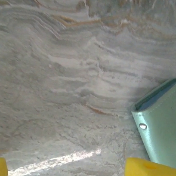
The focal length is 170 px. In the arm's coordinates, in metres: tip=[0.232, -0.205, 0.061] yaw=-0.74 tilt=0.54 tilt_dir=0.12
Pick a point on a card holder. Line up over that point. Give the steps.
Card holder: at (173, 129)
Where the gripper would land: (44, 143)
Gap right in the picture ≈ 0.120 m
Gap up in the picture ≈ 0.007 m
Picture right, in the arm's axes = (cos(yaw), sin(yaw)) = (cos(-0.74), sin(-0.74)) = (0.738, -0.674)
Picture up, in the arm's axes = (-sin(yaw), cos(yaw)) = (0.674, 0.738)
Move = gap right * picture right + gap up * picture up = 0.120 * (0.738, -0.674) + 0.007 * (0.674, 0.738) = (0.093, -0.076) m
Goal = tip + move = (0.232, -0.205) + (0.093, -0.076) = (0.325, -0.281) m
Distance to move = sqrt(0.093^2 + (-0.076)^2) = 0.120 m
Lined up to begin with (within 0.02 m)? 0.120 >= 0.02, so no
